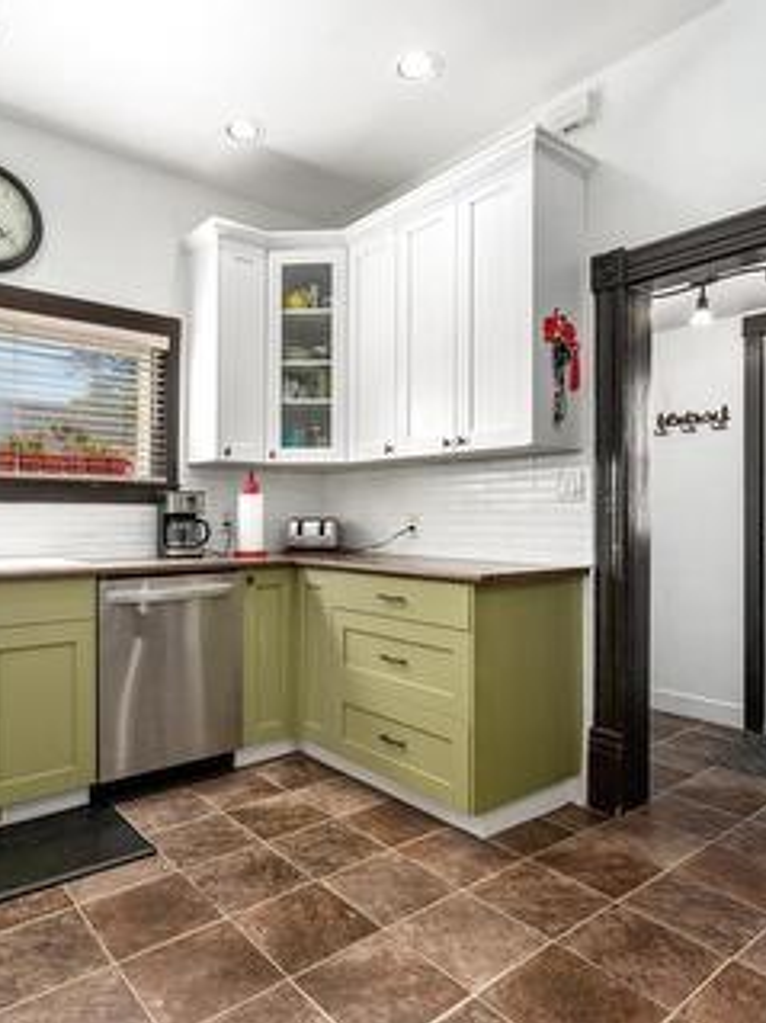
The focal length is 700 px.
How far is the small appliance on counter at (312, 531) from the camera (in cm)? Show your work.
Endpoints: (284, 533), (341, 533)
Actual size ≈ 29.8 cm
Apparent size = 341 − 284 = 57 px
Depth = focal length × actual size ÷ apparent size = 700 × 29.8 ÷ 57 = 366.0 cm
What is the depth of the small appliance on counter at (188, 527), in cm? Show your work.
Endpoints: (184, 489), (184, 557)
Actual size ≈ 32.2 cm
Apparent size = 557 − 489 = 68 px
Depth = focal length × actual size ÷ apparent size = 700 × 32.2 ÷ 68 = 331.5 cm
